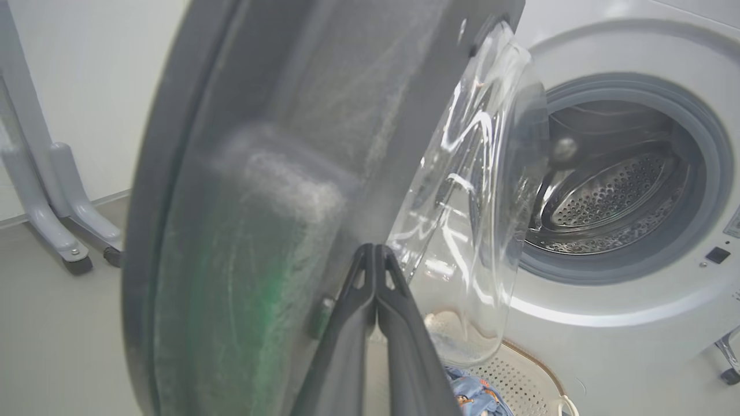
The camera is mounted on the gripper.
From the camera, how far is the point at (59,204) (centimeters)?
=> 55.9 cm.
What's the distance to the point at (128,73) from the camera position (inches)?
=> 22.1 in.
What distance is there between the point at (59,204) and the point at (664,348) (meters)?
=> 1.100 m.
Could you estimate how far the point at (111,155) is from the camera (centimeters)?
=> 61.2 cm.
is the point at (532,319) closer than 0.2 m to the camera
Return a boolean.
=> False
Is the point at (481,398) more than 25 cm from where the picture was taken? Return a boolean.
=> True
